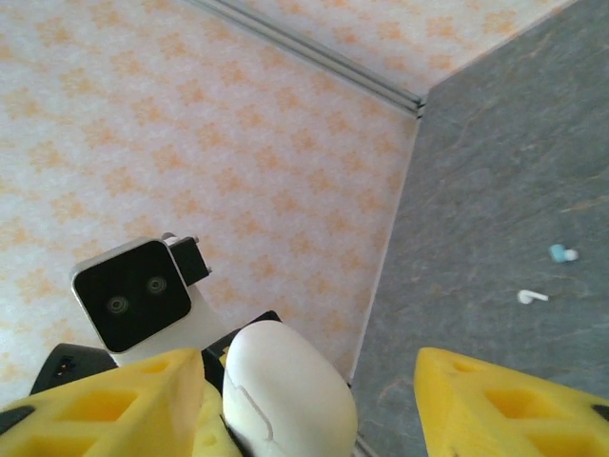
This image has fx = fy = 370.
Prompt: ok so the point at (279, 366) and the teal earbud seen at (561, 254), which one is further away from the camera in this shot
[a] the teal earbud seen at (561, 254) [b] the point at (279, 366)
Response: a

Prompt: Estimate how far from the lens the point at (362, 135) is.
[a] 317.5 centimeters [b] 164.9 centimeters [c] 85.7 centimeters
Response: c

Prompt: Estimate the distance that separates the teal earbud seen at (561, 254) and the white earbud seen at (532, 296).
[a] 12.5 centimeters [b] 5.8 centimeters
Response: b

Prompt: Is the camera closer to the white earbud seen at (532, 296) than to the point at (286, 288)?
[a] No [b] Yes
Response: b

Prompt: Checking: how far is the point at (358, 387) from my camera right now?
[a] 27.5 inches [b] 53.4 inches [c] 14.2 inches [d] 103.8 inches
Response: a

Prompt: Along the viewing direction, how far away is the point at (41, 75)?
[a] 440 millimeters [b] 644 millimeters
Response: b

